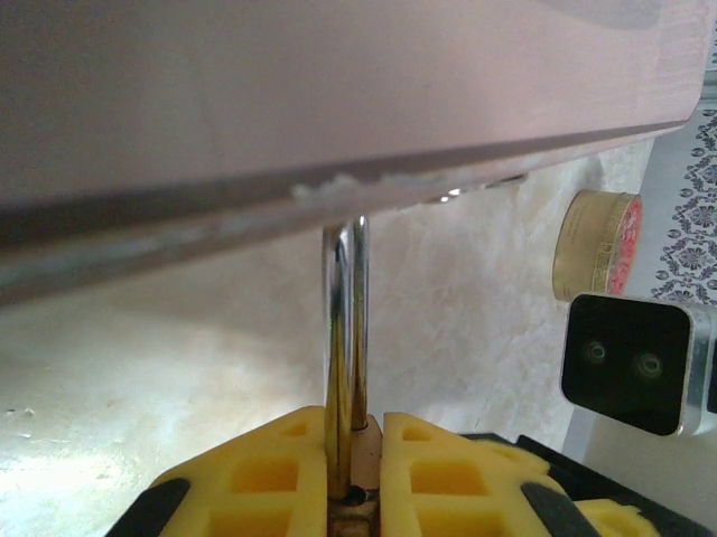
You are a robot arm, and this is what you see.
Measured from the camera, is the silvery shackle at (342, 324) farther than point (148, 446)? No
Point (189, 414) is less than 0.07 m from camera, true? No
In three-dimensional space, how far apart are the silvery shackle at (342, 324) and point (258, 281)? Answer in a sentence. The silvery shackle at (342, 324) and point (258, 281) sit about 0.070 m from each other.
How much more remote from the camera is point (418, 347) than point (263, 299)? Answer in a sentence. Relative to point (263, 299), point (418, 347) is further back by 0.078 m.
